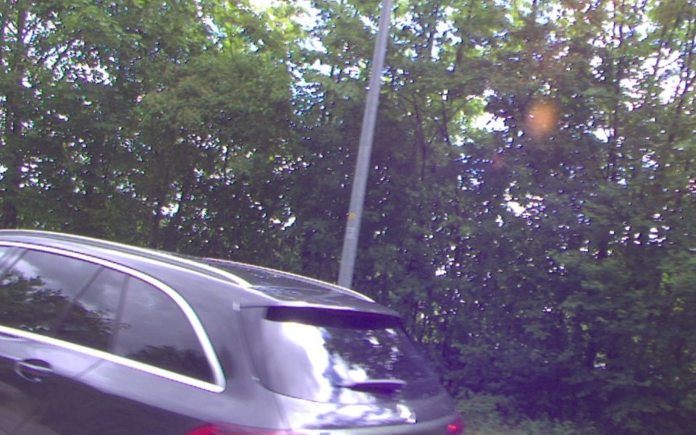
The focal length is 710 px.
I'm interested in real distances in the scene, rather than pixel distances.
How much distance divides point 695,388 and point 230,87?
6.20 metres

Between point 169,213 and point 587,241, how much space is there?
25.4ft

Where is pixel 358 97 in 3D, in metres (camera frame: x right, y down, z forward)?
(0.13, -1.21, 7.71)

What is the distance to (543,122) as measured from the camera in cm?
817

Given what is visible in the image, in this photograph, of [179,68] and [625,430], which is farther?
[179,68]

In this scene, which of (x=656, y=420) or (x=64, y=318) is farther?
(x=656, y=420)

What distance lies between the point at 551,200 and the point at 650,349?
179cm

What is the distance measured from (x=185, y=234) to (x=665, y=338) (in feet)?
23.4

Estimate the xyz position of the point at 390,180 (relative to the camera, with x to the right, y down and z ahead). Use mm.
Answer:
(528, -428, 8735)

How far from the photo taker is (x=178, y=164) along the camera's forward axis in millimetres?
10095

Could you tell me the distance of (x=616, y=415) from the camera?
680 cm

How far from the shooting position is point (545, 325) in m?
7.69

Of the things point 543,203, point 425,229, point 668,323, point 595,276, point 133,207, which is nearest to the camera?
point 595,276

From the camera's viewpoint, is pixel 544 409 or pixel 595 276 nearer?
pixel 595 276

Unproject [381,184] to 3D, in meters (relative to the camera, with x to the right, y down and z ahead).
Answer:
(0.42, -0.39, 8.78)

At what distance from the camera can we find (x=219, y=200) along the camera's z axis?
10.4m

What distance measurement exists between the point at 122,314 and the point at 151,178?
7895mm

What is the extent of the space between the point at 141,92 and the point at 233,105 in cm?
289

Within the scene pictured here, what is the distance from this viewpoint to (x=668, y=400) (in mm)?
7227

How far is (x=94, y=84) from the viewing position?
39.8ft

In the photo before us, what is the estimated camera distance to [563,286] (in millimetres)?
7311

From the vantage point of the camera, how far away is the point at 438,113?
898cm

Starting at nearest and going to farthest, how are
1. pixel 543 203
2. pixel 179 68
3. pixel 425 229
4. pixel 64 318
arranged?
pixel 64 318
pixel 543 203
pixel 425 229
pixel 179 68
